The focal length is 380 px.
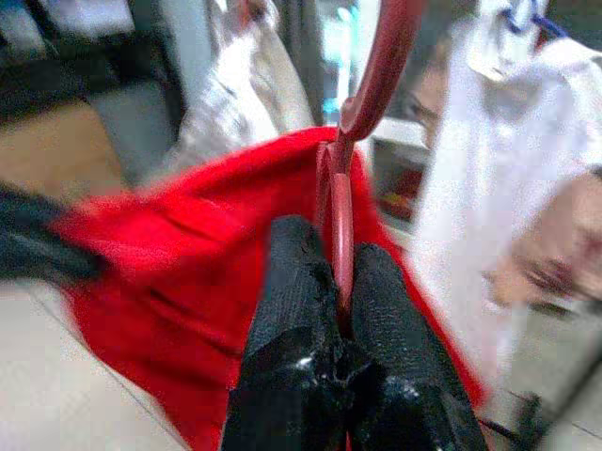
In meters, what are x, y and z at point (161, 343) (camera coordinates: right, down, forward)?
(-0.059, 0.050, 0.160)

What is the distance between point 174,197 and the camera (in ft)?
0.482

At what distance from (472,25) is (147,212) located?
45.1cm

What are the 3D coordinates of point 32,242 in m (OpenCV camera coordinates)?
(-0.092, 0.006, 0.128)

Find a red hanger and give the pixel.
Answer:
(376, 66)

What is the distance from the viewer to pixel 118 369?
0.162m

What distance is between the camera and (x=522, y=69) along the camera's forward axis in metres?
0.359

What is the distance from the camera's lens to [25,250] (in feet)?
0.417

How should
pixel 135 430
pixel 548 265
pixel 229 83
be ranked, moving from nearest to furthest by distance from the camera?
pixel 548 265
pixel 229 83
pixel 135 430

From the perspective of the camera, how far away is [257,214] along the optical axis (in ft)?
0.533

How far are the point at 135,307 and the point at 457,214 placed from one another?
486mm

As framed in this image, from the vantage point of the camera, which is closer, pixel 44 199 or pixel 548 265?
pixel 44 199

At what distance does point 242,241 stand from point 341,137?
88 millimetres

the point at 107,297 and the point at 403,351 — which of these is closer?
the point at 403,351

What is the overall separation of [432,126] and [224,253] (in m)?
0.511

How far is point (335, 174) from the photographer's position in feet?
0.300

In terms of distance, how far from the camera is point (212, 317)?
16.4 centimetres

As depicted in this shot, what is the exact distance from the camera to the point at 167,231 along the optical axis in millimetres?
144
